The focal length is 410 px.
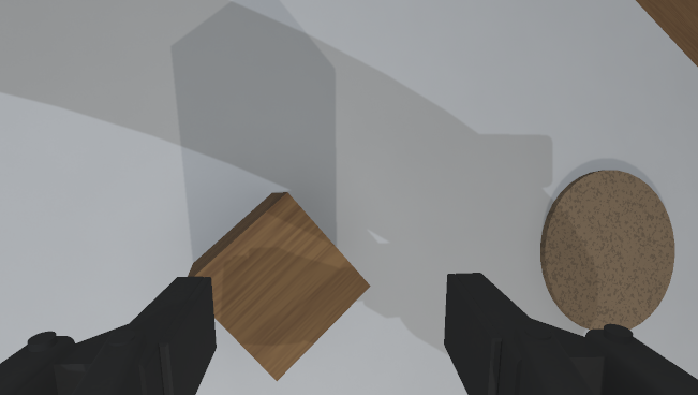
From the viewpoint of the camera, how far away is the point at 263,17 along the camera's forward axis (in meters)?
0.203

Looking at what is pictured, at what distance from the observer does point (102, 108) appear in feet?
0.596

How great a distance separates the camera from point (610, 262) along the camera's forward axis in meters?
0.265

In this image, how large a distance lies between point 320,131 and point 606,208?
186 mm

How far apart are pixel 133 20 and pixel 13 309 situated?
0.139 meters

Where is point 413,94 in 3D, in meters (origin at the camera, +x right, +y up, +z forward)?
(0.035, 0.057, 0.229)

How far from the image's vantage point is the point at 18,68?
0.172 metres

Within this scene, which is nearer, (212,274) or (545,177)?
(212,274)

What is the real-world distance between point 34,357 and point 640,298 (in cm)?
31.4

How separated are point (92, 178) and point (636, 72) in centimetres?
32.6

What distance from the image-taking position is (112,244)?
7.23 inches

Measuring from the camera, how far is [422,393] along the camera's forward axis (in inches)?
9.10

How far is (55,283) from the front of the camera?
17.7cm

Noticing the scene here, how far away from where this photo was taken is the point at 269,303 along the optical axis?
15.6cm

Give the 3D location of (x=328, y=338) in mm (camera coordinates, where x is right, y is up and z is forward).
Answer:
(-11, -73, 215)
